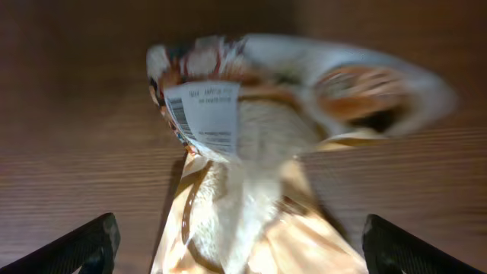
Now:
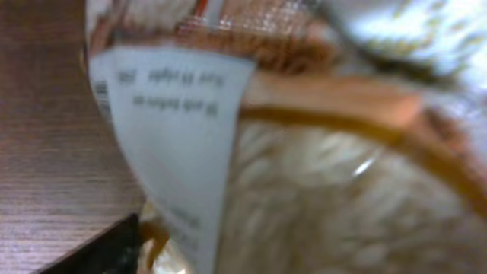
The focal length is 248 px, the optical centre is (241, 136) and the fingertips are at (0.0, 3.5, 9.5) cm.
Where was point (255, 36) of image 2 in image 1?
[238, 74]
